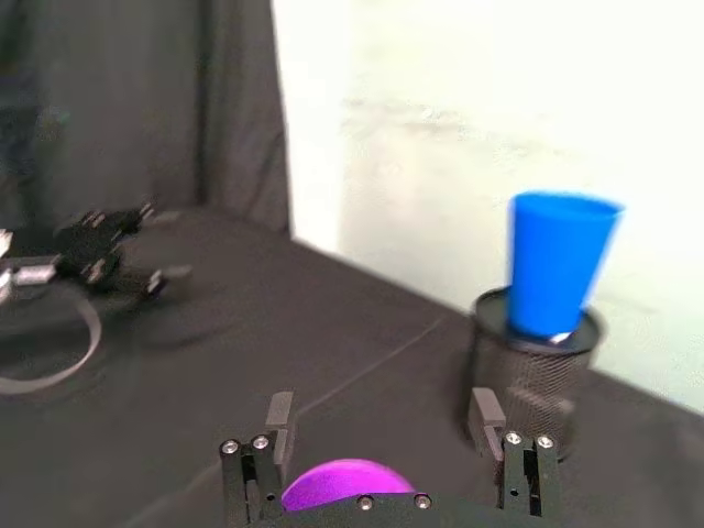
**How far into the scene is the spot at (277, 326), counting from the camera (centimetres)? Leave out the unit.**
46.4

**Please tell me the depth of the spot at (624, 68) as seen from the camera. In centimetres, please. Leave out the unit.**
54.2

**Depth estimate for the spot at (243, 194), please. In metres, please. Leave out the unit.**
0.923

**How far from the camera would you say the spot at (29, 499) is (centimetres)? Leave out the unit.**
26.9

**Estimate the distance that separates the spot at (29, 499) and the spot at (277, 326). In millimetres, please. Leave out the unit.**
244

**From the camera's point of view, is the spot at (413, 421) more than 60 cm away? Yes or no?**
no

